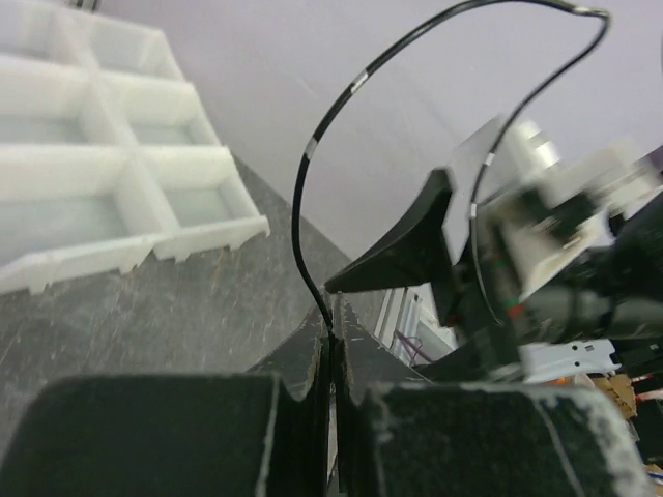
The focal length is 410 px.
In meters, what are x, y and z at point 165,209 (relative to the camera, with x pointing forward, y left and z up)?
(0.467, 0.199, 0.046)

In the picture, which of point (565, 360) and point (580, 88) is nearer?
point (565, 360)

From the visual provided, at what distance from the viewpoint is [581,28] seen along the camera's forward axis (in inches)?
20.41

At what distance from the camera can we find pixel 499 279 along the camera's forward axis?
0.195 m

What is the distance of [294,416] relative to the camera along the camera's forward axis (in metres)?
0.044

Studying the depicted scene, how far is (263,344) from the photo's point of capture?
555 millimetres

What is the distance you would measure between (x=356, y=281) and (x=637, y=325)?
0.168 metres

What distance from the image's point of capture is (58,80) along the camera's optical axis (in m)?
0.474

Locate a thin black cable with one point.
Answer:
(306, 162)

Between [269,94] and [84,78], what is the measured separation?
28.1 cm

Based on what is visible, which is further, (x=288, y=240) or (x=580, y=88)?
(x=288, y=240)

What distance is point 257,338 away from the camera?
0.553 meters

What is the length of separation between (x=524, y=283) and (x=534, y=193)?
0.167ft

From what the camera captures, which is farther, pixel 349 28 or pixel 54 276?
pixel 349 28

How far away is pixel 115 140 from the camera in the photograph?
0.480 m

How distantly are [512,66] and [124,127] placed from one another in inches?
20.47

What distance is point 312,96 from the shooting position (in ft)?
2.197

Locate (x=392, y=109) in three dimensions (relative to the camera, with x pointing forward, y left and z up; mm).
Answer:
(644, -86, 223)
